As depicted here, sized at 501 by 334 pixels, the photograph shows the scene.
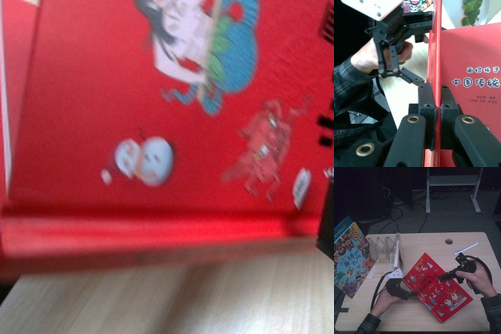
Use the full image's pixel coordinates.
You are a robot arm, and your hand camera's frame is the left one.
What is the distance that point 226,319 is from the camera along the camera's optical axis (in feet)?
0.50

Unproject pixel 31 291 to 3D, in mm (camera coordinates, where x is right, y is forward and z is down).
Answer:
(-64, 138, 59)

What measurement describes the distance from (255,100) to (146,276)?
0.11 meters

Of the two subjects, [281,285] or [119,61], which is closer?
[119,61]

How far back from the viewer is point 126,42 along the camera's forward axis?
0.06 metres

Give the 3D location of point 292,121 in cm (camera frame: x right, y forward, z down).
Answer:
(3.7, 9.0, -1.3)

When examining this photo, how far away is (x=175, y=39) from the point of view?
65 millimetres

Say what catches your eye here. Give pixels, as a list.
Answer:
- book (191, 139)

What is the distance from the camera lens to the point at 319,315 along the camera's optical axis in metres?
0.17

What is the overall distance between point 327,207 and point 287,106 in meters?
0.03

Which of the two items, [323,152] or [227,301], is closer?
[323,152]

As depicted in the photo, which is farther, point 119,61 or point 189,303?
point 189,303

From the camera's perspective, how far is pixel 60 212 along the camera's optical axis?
6.1cm

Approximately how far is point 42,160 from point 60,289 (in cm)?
10.8

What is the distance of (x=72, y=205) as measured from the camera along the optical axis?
0.06 meters

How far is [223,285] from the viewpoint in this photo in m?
0.16

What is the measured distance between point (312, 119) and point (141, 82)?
5.9cm

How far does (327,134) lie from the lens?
0.330 feet
